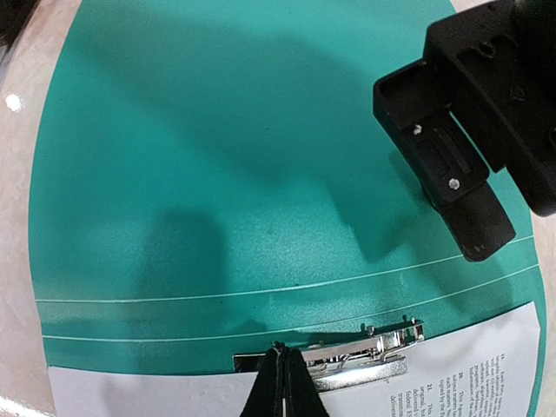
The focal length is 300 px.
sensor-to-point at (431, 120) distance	8.8 centimeters
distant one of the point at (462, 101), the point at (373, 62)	the point at (373, 62)
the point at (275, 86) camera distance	15.9 centimeters
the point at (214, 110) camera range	15.3 centimeters
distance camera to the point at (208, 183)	14.5 centimeters
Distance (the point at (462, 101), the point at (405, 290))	10.3 centimeters
